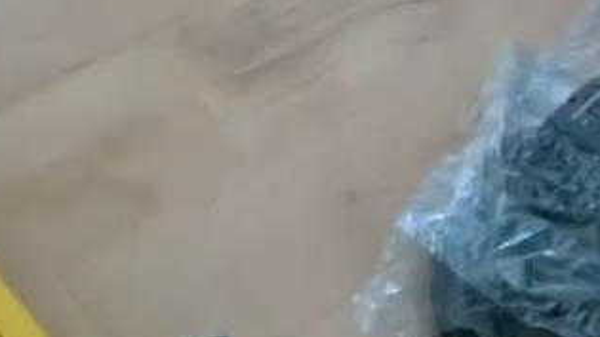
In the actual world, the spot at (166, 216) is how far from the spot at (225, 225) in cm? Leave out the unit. 1.6
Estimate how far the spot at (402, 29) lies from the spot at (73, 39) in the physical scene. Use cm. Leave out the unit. 10.2
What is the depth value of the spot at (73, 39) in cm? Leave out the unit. 18.8
